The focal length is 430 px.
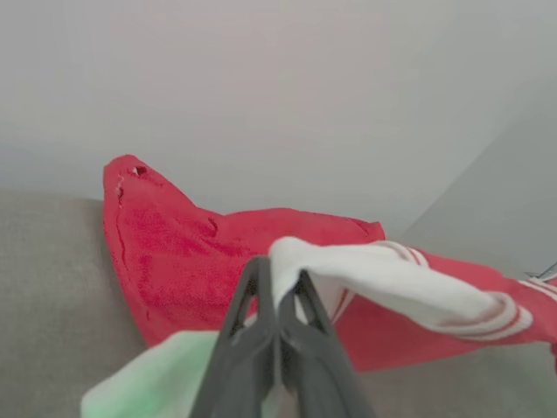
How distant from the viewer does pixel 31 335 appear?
25.1cm

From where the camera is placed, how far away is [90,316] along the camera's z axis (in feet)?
0.906

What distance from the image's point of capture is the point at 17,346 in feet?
0.798

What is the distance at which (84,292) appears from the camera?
0.287 m

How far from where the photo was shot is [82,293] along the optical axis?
0.286 metres
